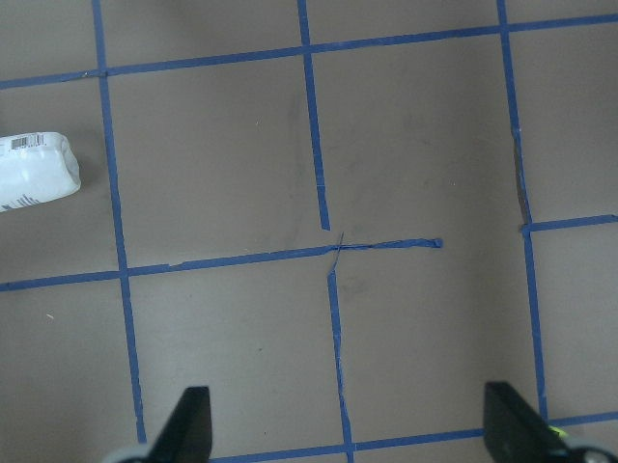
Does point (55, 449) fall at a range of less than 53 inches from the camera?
Yes
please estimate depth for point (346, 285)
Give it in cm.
Somewhere near 54.0 centimeters.
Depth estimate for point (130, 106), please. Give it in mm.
533 millimeters from the camera.
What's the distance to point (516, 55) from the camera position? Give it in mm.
Roughly 534 millimeters.
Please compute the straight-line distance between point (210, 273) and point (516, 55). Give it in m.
Straight line: 0.449 meters.
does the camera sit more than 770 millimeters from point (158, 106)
No
